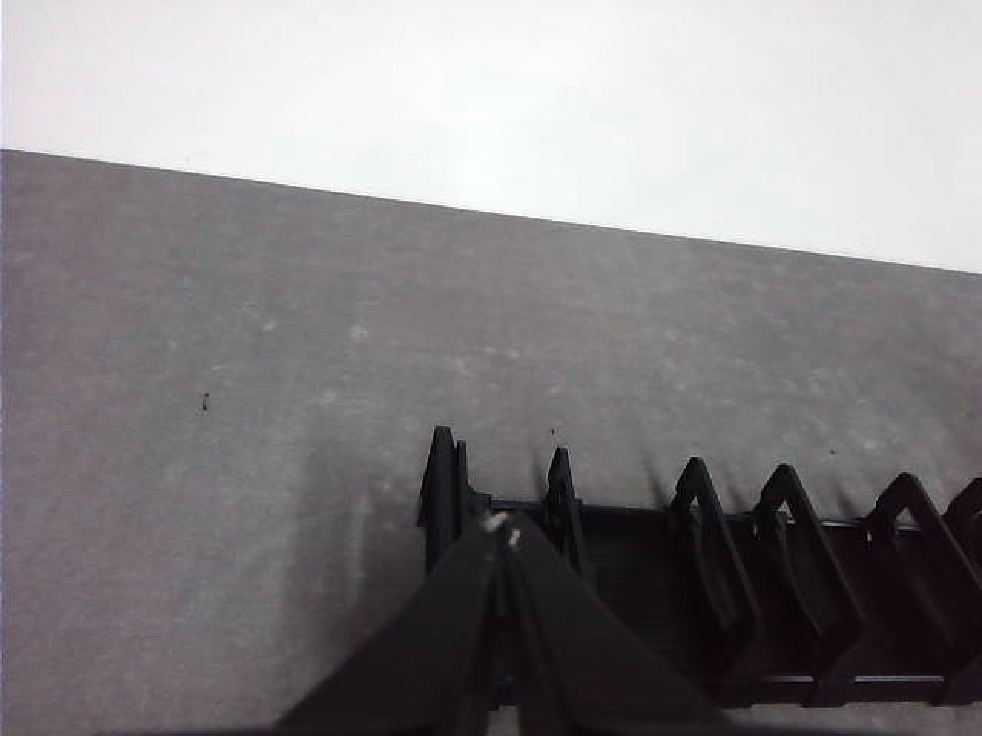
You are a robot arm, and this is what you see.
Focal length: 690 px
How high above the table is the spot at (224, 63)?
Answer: 10.4 centimeters
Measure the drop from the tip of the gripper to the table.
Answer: 25.3 centimeters
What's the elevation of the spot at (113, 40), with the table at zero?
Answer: 10.8 centimeters
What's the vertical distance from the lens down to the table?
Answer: 35.7 centimeters
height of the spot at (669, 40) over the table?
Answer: 18.6 centimeters
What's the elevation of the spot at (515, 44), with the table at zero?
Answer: 16.1 centimeters
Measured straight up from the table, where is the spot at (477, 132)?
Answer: 8.0 centimeters
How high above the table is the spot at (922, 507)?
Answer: 7.0 centimeters
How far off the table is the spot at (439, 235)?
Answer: 0.0 centimeters
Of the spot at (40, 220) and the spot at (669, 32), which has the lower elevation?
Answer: the spot at (40, 220)
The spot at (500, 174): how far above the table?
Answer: 4.3 centimeters
